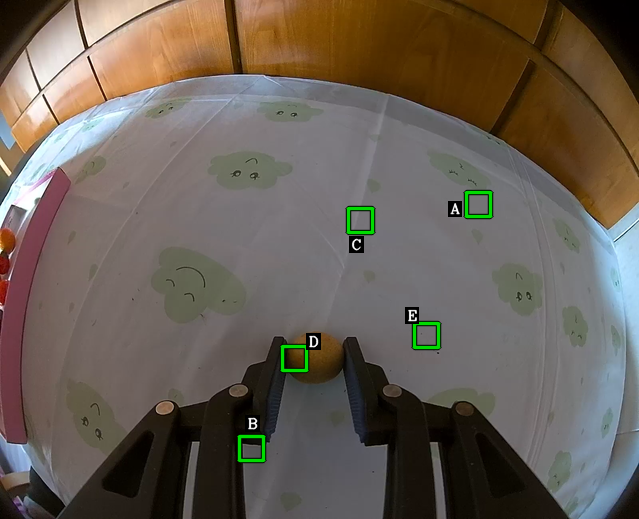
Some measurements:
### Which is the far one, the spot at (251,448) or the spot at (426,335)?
The more distant is the spot at (426,335).

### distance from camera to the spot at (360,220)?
It's about 155 millimeters away.

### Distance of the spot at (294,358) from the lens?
It's roughly 108 millimeters from the lens.

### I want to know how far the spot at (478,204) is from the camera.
Close to 171 millimeters.

